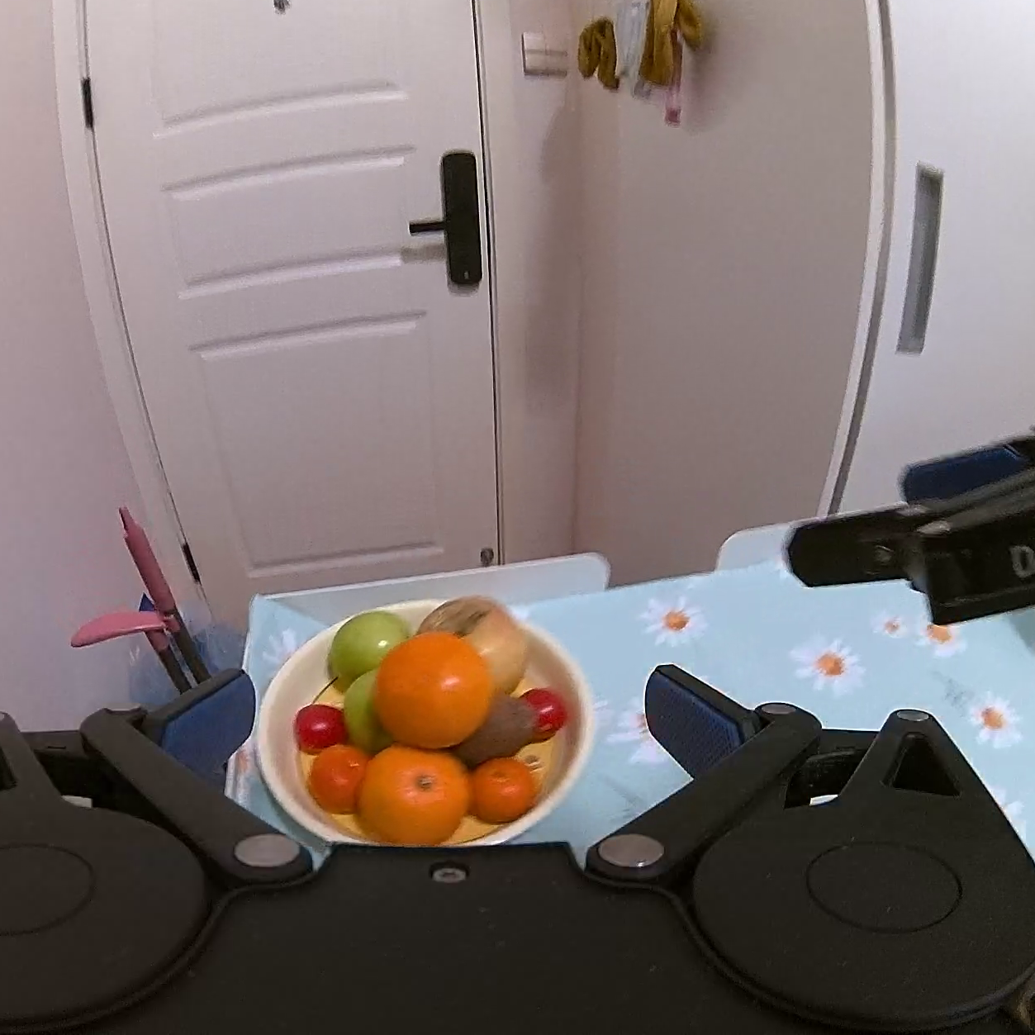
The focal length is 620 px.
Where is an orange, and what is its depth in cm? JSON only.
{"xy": [432, 686], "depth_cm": 29.6}
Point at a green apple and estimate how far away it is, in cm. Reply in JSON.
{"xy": [372, 633], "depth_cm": 38.4}
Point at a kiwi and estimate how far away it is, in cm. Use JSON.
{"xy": [505, 731], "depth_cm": 32.1}
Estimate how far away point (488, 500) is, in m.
1.455
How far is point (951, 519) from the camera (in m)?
0.098
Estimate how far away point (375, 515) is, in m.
1.428
